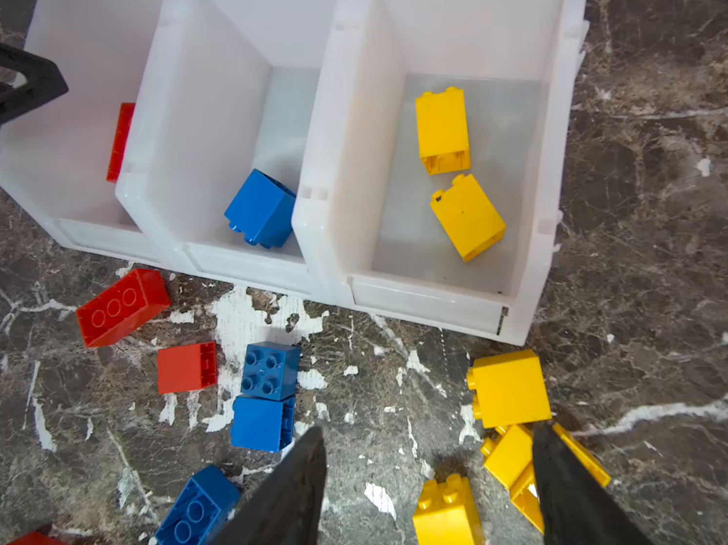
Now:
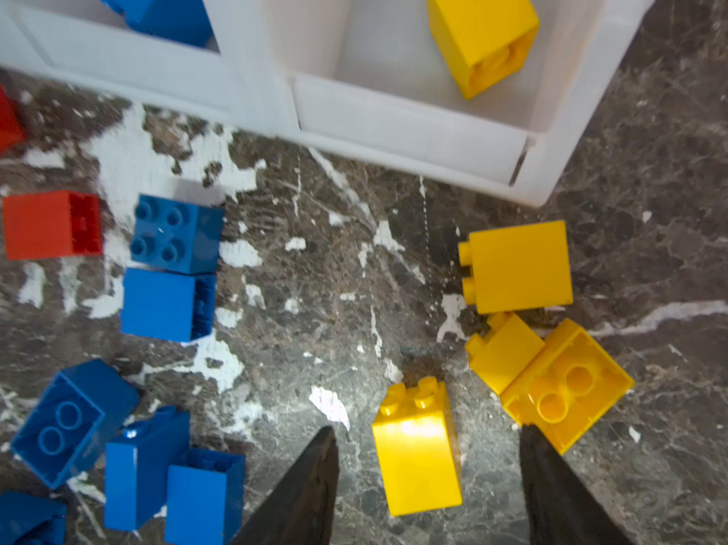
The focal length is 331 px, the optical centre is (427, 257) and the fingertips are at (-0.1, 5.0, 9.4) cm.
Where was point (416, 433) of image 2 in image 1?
[445, 523]
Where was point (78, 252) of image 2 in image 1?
[204, 386]
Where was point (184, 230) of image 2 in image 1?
[277, 370]
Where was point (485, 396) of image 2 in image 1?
[500, 489]
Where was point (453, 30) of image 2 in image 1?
[450, 235]
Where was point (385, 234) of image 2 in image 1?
[414, 360]
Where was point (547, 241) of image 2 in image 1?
[527, 372]
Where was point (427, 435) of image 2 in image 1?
[454, 526]
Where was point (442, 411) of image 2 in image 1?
[465, 504]
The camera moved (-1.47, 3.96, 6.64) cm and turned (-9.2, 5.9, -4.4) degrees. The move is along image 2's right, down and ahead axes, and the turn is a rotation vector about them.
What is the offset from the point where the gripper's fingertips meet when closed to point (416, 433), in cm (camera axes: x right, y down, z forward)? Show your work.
In image 1: (445, 523)
Lens distortion: small, but non-square pixels can throw off triangulation
Estimated depth ≈ 14.0 cm
Right of the camera ≈ -0.5 cm
Down from the camera ≈ 7.0 cm
From the fingertips = (right, down, depth) - fingertips = (-0.5, 7.0, 14.0) - (-0.1, 5.0, 9.4) = (-0.4, 2.0, 4.6) cm
Would closing now pinch that exact spot? no
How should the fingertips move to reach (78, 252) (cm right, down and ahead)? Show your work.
In image 1: (204, 386)
Lens distortion: small
Corrected for the turn = (204, 386) rotated by (9.2, -5.9, 4.4) degrees = (155, 317)
Parallax in x = 155 - 78 = 77 px
Pixels from centre = 155 - 427 = -272 px
Depth = (focal length * move right - pixels from centre * move ahead) / parallax = (331 * (-1.47) - (-272) * 6.64) / 77 = (-486.57 - (-1806.08)) / 77 = 1319.51 / 77 = 17.1 cm
Right of the camera = (x - centre x) * depth / focal length = (78 - 427) * 17.1 / 331 = -18.0 cm
Down from the camera = (y - centre y) * depth / focal length = (252 - 257) * 17.1 / 331 = -0.3 cm
From the fingertips = (right, down, depth) - fingertips = (-18.0, -0.3, 17.1) - (-0.1, 5.0, 9.4) = (-17.9, -5.3, 7.7) cm
Would closing now pinch that exact spot? no
